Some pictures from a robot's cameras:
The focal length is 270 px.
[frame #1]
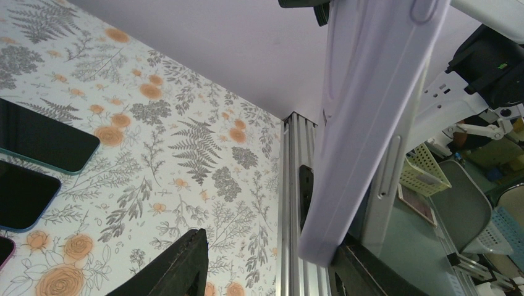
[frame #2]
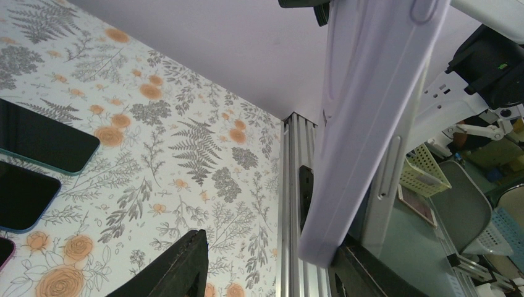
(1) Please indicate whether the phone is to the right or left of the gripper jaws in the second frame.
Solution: left
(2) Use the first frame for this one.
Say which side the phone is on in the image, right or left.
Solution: left
